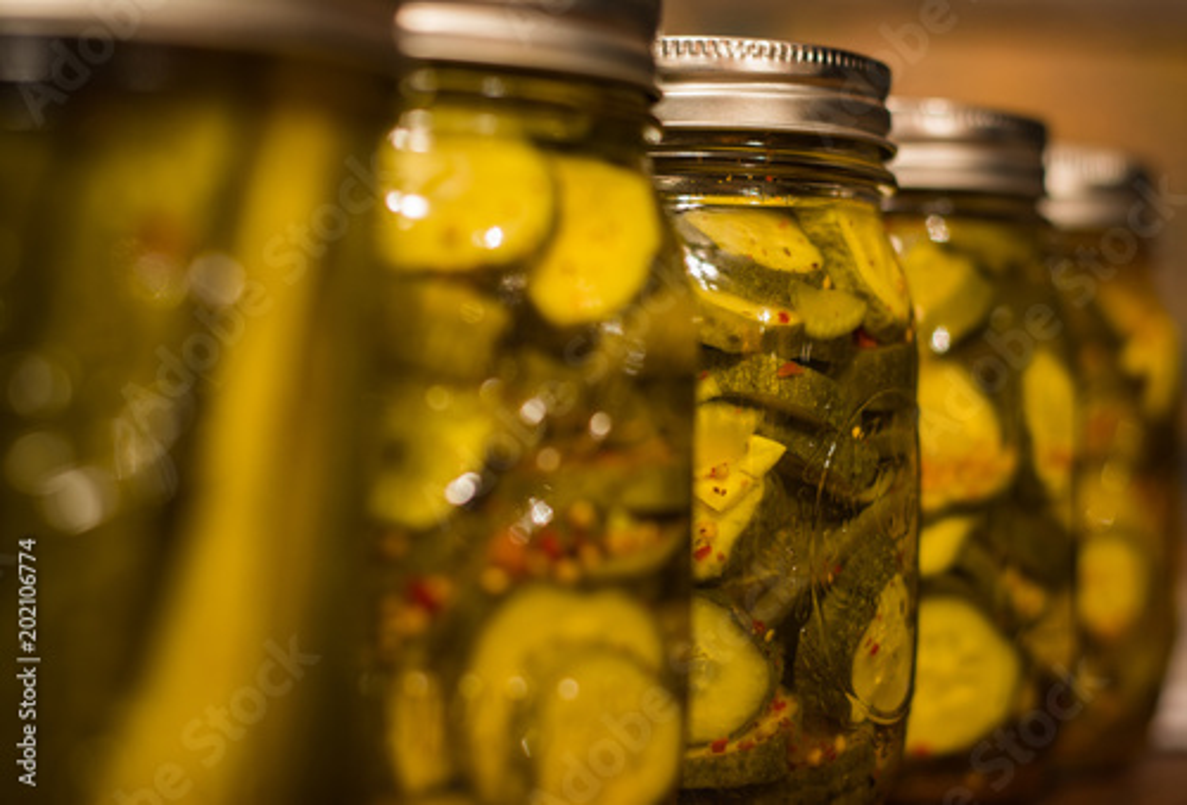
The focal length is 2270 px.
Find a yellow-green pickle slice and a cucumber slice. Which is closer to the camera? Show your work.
Yellow-green pickle slice: pixel (464, 203), depth ≈ 45.7 cm
Cucumber slice: pixel (858, 639), depth ≈ 53.3 cm
Compare the depths: 45.7 < 53.3
Closer to the camera: yellow-green pickle slice
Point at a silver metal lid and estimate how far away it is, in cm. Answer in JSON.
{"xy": [772, 89], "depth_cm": 53.1}
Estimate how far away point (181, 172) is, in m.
0.382
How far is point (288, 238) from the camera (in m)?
0.388
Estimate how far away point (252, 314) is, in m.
0.388
